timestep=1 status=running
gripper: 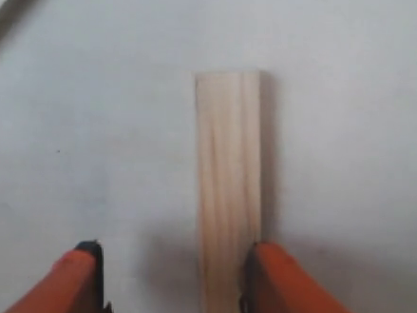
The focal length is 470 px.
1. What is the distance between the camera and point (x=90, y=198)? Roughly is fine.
136 millimeters
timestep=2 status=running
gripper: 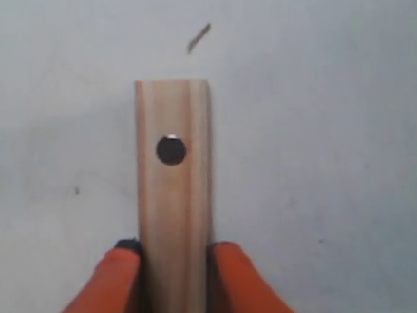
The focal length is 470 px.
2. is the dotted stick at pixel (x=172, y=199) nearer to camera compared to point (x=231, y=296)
No
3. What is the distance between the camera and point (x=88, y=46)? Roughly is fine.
121 millimeters
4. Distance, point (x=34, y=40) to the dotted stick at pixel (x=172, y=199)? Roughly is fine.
56 millimeters
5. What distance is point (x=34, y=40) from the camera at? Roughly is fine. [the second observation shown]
122 millimeters
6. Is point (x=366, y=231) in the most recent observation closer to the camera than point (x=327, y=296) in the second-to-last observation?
No
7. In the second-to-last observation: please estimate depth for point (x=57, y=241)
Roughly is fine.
139 millimeters
